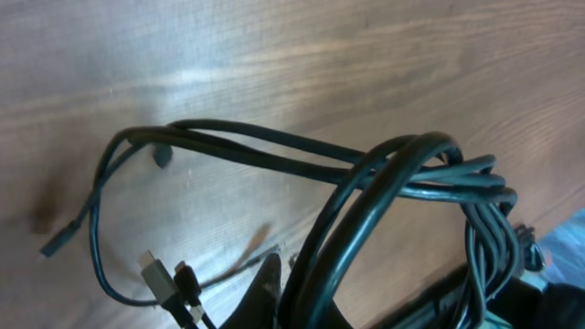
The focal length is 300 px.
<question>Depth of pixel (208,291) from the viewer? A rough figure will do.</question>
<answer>29 centimeters</answer>
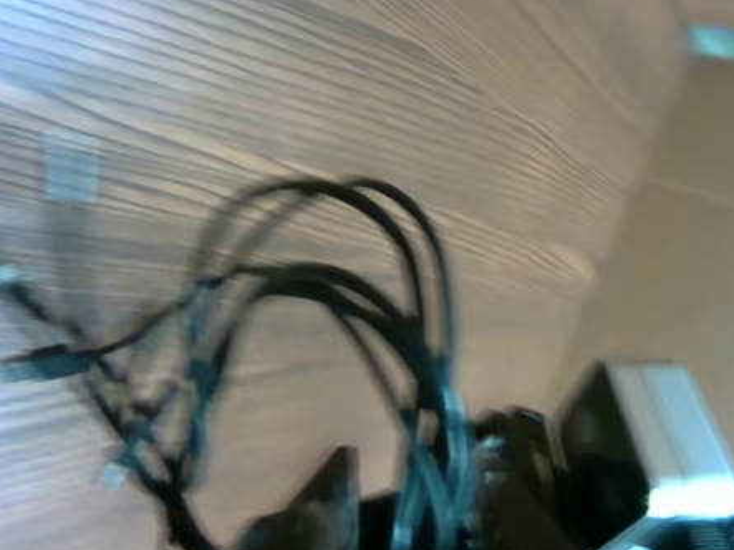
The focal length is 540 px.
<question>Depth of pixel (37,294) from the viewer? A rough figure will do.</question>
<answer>32 centimeters</answer>
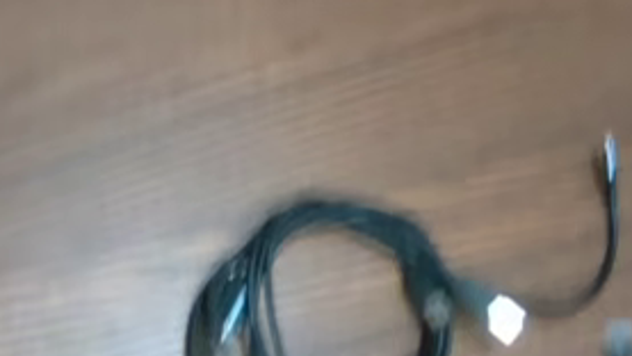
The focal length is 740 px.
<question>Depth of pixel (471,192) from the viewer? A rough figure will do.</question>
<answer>49 centimeters</answer>
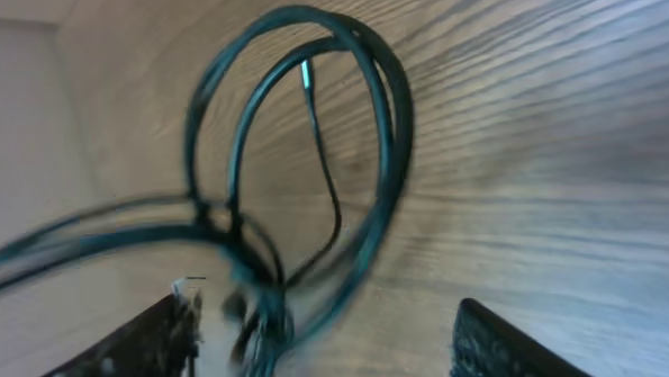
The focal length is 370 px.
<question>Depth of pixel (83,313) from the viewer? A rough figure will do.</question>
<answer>76 centimeters</answer>
